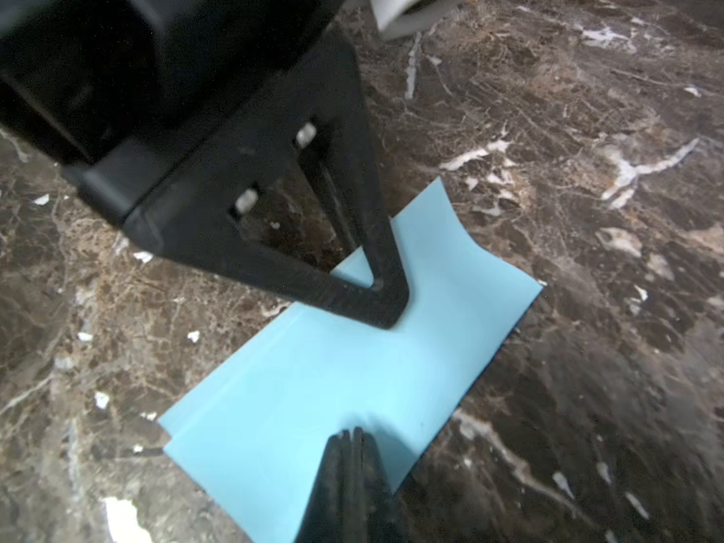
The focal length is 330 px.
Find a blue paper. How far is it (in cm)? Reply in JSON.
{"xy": [323, 375], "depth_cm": 11.0}
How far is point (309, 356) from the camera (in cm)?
11.3
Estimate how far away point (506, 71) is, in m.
0.198
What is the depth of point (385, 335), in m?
0.116
